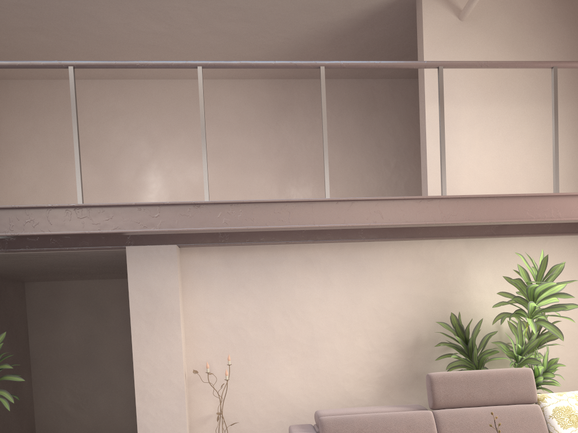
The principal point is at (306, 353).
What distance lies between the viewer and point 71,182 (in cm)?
594

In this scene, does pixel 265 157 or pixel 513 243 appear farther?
pixel 265 157

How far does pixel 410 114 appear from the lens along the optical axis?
6.25 metres

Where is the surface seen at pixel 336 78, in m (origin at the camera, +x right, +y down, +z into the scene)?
(0.36, -3.29, 6.14)

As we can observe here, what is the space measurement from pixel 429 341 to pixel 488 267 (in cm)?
85

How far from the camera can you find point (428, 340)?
455 cm

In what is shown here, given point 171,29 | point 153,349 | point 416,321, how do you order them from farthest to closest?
point 171,29 → point 416,321 → point 153,349

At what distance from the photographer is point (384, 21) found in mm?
5007

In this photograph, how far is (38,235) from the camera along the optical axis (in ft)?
11.6

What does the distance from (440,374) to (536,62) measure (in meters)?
2.42

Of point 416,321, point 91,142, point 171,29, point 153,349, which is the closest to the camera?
point 153,349

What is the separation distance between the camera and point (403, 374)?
4547 mm

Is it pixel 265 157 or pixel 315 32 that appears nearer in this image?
pixel 315 32

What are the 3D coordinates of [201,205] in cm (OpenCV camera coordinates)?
(-75, -105, 363)

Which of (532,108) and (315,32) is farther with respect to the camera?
(315,32)

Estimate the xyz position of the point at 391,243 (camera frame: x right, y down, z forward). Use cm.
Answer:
(74, -96, 447)

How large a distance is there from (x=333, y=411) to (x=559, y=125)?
340cm

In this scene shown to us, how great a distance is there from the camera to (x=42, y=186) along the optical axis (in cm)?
591

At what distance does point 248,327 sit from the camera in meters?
4.40

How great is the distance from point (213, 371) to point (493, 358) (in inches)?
92.9

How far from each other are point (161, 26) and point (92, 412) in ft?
14.8

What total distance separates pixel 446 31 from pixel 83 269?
167 inches

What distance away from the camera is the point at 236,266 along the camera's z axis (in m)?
4.37
